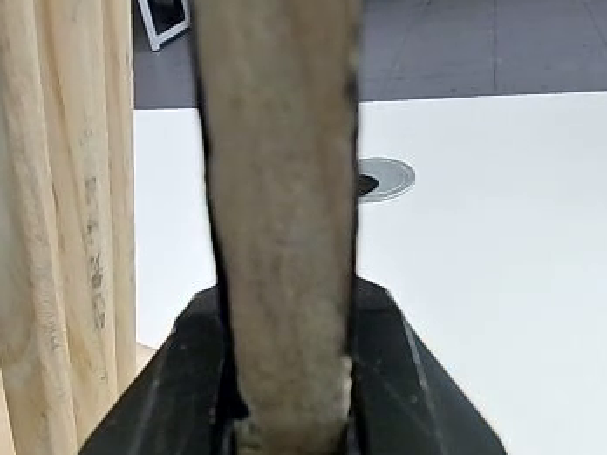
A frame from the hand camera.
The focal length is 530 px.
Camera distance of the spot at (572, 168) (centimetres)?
32.9 cm
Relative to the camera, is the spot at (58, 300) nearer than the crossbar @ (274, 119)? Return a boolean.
False
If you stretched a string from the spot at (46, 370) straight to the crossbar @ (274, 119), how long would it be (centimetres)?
10.9 cm
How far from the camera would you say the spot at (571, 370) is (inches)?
8.2 in
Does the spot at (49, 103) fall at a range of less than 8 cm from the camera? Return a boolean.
False
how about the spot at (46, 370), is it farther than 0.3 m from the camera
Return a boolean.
False
